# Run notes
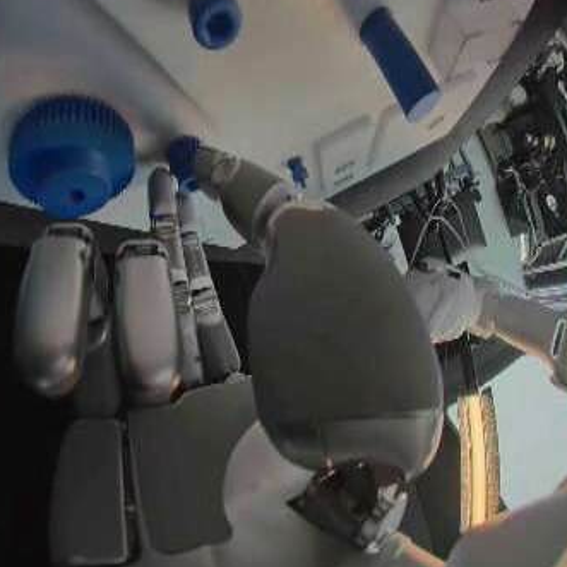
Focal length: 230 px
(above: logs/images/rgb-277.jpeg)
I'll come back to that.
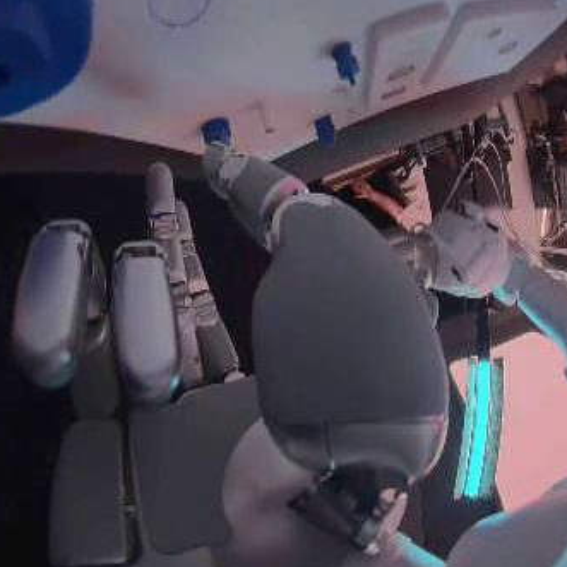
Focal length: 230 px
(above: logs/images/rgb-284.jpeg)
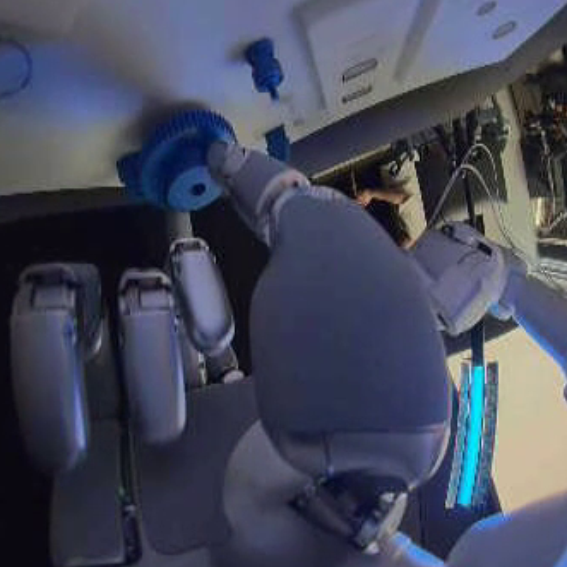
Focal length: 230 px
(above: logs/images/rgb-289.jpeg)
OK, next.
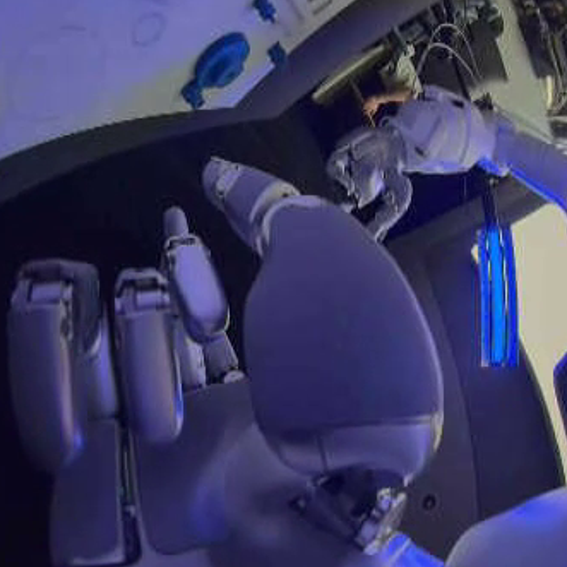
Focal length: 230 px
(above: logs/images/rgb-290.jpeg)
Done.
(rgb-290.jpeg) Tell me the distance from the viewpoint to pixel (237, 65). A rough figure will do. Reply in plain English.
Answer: Looking through the camera, pixel (237, 65) is about 18 centimeters away.
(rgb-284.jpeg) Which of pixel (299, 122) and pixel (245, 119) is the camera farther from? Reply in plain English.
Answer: For pixel (299, 122) versus pixel (245, 119), the deeper object is pixel (299, 122).
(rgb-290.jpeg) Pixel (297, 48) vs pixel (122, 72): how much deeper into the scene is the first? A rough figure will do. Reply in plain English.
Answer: Behind pixel (122, 72), at a greater camera distance, sits pixel (297, 48), by 17 centimeters.
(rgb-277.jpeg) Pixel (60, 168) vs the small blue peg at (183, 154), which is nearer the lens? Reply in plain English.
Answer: Of the small blue peg at (183, 154) and pixel (60, 168), the one nearer the lens is pixel (60, 168).
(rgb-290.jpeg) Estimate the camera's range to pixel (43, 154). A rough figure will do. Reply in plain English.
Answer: Looking through the camera, pixel (43, 154) is about 10 centimeters away.
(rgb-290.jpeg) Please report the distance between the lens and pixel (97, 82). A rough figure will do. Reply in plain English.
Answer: Along the camera's viewing axis, pixel (97, 82) is 10 centimeters out.
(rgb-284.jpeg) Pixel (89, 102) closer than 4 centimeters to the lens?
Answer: no
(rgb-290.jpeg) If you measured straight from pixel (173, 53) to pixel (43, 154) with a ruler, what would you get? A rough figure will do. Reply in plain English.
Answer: Straight-line distance, pixel (173, 53) to pixel (43, 154): 13 centimeters.
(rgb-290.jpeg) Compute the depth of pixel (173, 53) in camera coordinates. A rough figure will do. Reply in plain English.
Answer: The estimated depth of pixel (173, 53) from the camera is 13 centimeters.
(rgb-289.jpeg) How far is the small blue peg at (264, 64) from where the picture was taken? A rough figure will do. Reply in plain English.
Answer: Measured from the camera, the small blue peg at (264, 64) is 8 centimeters away.
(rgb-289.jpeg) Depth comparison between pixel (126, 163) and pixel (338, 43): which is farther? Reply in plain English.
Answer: Comparing pixel (126, 163) with pixel (338, 43), the object at greater depth is pixel (126, 163).
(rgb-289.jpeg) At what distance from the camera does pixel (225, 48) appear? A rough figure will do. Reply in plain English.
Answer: Pixel (225, 48) lies at roughly 7 centimeters from the camera.
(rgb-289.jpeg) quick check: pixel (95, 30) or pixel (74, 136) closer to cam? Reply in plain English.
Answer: Between pixel (95, 30) and pixel (74, 136), the one more in the foreground is pixel (95, 30).
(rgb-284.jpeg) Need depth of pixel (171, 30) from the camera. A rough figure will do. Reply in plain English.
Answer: The distance from the camera to pixel (171, 30) comes out to 6 centimeters.
